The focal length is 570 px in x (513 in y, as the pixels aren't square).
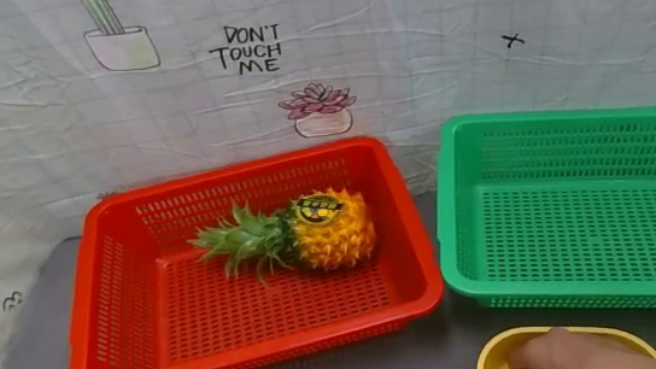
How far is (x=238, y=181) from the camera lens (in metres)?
0.683

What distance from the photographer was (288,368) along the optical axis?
61.3cm

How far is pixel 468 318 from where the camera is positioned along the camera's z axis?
0.595m

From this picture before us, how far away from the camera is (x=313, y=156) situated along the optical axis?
66.7cm

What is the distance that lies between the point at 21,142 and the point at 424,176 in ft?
1.508

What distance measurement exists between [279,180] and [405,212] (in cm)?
17.5

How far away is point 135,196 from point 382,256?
1.005 feet

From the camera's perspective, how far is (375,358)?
0.584 m

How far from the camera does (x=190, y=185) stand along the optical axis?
2.263ft

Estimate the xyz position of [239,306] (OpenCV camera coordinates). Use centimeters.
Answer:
(-10.1, 15.6, 65.7)

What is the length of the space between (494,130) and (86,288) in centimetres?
48.9

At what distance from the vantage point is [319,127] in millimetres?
669

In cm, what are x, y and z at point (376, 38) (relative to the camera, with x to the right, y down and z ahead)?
(4.9, -16.1, 57.8)

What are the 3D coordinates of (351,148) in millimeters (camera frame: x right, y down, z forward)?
(28, -46, 660)

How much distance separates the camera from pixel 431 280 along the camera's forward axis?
0.522 metres

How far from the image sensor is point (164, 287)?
690 millimetres

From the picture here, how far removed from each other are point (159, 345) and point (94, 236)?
0.489 ft
